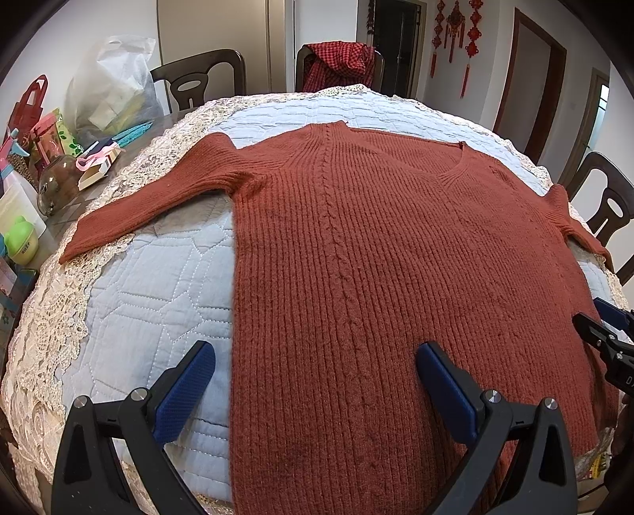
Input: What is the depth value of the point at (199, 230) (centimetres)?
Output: Somewhere near 16.4 centimetres.
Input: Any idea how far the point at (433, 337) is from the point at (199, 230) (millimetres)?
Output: About 167 millimetres.
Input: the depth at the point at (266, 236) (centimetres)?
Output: Roughly 14.8 centimetres from the viewpoint.
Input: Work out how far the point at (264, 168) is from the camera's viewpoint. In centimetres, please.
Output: The point at (264, 168) sits about 19.0 centimetres away.
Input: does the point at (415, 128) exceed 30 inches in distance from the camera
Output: no
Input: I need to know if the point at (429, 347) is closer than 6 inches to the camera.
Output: yes
